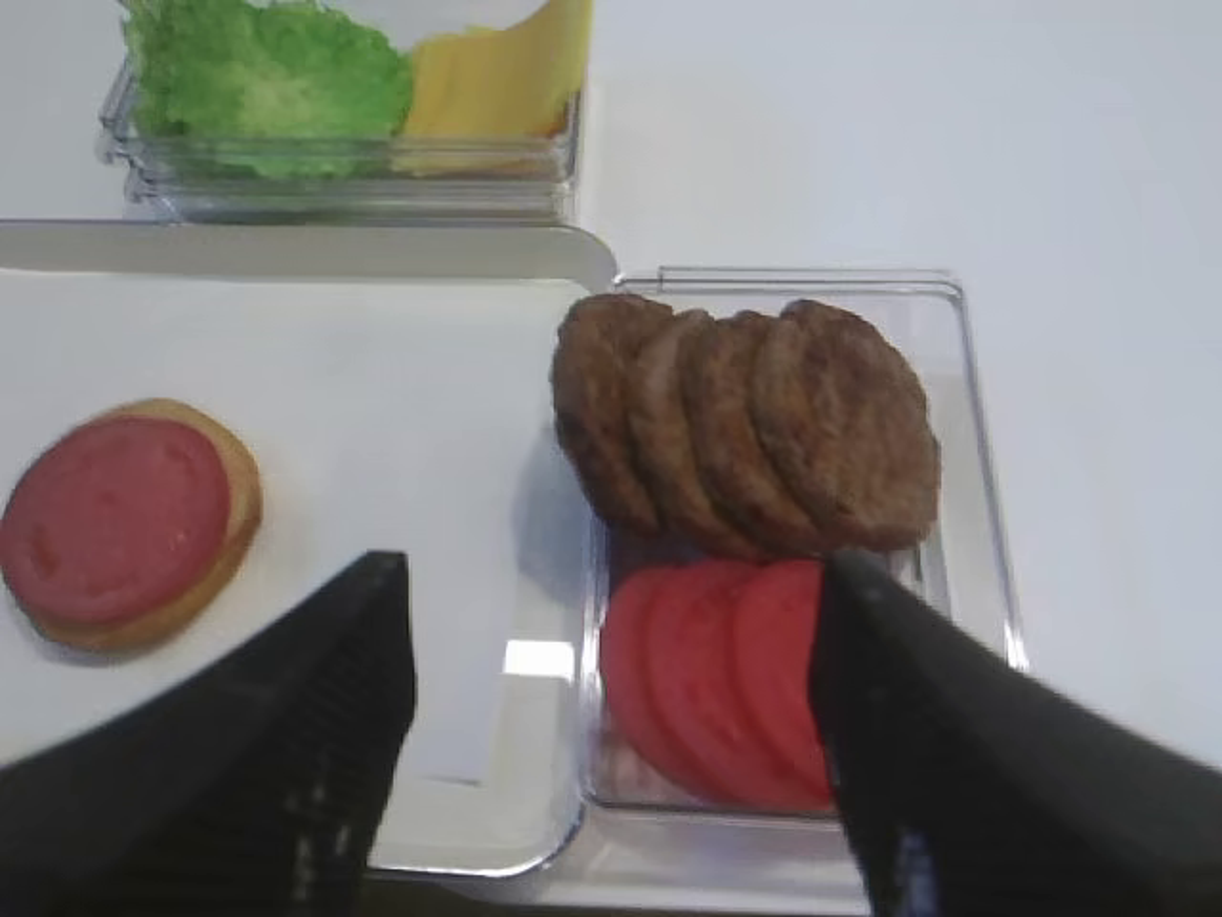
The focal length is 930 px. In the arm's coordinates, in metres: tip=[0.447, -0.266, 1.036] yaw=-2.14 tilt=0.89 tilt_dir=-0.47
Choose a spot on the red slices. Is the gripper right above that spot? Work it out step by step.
Red slices: at (715, 671)
Spot straight below the gripper: (682, 802)
Gap right in the image ≈ 0.010 m
Gap up in the image ≈ 0.038 m
Image right, in the arm's axes = (cos(yaw), sin(yaw)) = (cos(-2.14), sin(-2.14)) = (-0.539, -0.842)
Image up, in the arm's axes = (-sin(yaw), cos(yaw)) = (0.842, -0.539)
Move = gap right × image right + gap up × image up = 0.010 × (-0.539, -0.842) + 0.038 × (0.842, -0.539) = (0.027, -0.029) m
Goal = tip + move = (0.447, -0.266) + (0.027, -0.029) = (0.474, -0.295) m
Length of the move = √(0.027² + (-0.029)²) = 0.040 m
Lined up (within 0.02 m)? 0.040 ≥ 0.02, so no
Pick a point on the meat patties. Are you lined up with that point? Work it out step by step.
Meat patties: at (762, 425)
Spot straight below the gripper: (682, 802)
Gap right in the image ≈ 0.031 m
Gap up in the image ≈ 0.115 m
Image right, in the arm's axes = (cos(yaw), sin(yaw)) = (cos(-2.14), sin(-2.14)) = (-0.539, -0.842)
Image up, in the arm's axes = (-sin(yaw), cos(yaw)) = (0.842, -0.539)
Move = gap right × image right + gap up × image up = 0.031 × (-0.539, -0.842) + 0.115 × (0.842, -0.539) = (0.080, -0.088) m
Goal = tip + move = (0.447, -0.266) + (0.080, -0.088) = (0.527, -0.354) m
Length of the move = √(0.080² + (-0.088)²) = 0.119 m
Lined up (within 0.02 m)? 0.119 ≥ 0.02, so no
